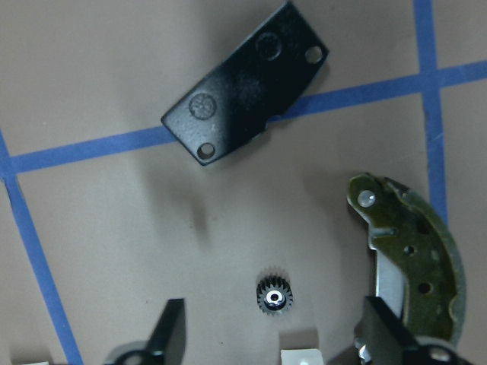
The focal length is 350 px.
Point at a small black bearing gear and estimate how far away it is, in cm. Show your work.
Position in the image: (275, 294)
Endpoints: (274, 276), (274, 315)
Apparent span = 315 - 276 = 39 px
Actual span ≈ 2.5 cm
Depth = focal length * actual span / apparent span = 350 * 2.5 / 39 = 22.4 cm
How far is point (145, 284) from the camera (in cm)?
21.3
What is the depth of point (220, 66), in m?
0.172
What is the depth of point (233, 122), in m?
0.180
